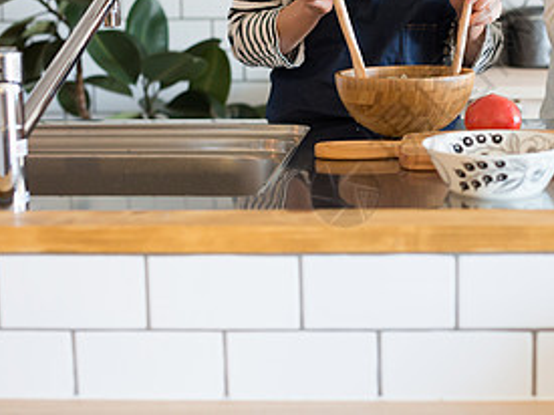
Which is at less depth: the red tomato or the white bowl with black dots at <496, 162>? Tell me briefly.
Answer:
The closer one is the white bowl with black dots.
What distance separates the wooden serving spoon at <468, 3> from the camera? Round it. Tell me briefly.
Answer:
2.7 meters.
